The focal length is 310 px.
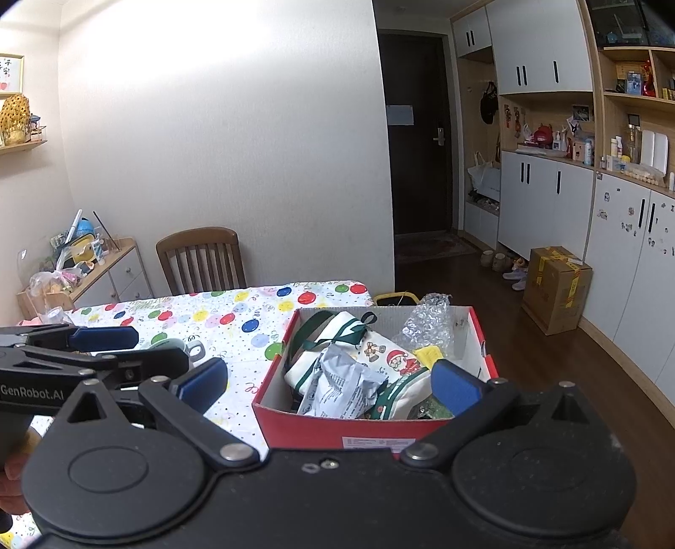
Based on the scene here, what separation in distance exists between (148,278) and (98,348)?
1510 millimetres

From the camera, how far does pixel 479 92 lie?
2.394 metres

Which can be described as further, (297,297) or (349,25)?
(349,25)

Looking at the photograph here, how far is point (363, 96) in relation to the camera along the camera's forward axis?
1202 millimetres

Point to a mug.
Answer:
[190, 349]

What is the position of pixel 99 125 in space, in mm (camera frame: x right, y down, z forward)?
(-1139, -798, 1070)

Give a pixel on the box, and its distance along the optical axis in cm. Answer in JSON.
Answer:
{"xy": [338, 435], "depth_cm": 31.4}

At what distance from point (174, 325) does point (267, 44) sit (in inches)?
47.66

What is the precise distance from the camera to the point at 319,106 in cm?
120.8

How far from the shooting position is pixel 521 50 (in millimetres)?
1400

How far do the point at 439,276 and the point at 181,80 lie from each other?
7.116 feet

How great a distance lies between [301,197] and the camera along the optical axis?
138.4cm

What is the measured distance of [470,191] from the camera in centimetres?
283.2

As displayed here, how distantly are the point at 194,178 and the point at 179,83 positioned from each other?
46.9 cm

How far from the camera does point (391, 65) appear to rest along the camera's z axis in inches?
94.35

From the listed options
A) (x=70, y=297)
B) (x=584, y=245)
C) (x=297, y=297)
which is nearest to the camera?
(x=297, y=297)

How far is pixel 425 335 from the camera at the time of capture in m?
0.446

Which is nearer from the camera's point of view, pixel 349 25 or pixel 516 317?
pixel 349 25

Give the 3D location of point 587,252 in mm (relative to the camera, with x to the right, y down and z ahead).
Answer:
(1524, -214, 1407)
